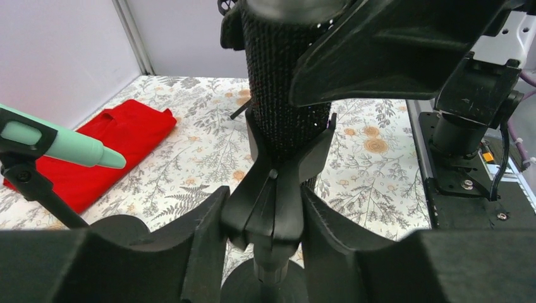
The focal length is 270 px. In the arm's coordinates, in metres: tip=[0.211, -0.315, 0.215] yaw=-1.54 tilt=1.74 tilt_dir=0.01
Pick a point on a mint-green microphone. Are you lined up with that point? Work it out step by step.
Mint-green microphone: pixel (75, 148)
Where the gripper would land, going straight down: (265, 188)
Offset right in the picture ~ -0.201 m
Offset up in the picture ~ 0.112 m
Picture right, in the arm's axes = (cos(yaw), sin(yaw)) = (cos(-1.54), sin(-1.54)) = (0.031, -1.000)
Picture up, in the arm's axes = (-sin(yaw), cos(yaw)) = (1.000, 0.031)
Move = offset right * picture right + offset up * picture up = -0.201 * (0.031, -1.000) + 0.112 * (1.000, 0.031) = (0.106, 0.204) m
Target = tip + move = (0.211, -0.315) + (0.106, 0.204) = (0.317, -0.111) m
Distance to move = sqrt(0.106**2 + 0.204**2) = 0.230 m
Lined up (within 0.02 m)? 0.230 >= 0.02, so no
